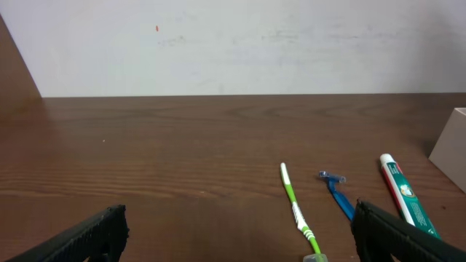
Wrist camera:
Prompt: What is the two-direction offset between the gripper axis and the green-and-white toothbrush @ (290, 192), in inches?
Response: 2.9 inches right, 5.5 inches down

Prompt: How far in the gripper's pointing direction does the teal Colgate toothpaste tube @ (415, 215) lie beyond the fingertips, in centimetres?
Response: 12.9 centimetres

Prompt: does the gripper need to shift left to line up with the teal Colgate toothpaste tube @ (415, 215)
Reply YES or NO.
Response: NO

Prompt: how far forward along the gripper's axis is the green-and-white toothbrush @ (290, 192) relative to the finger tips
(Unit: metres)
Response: 0.176 metres

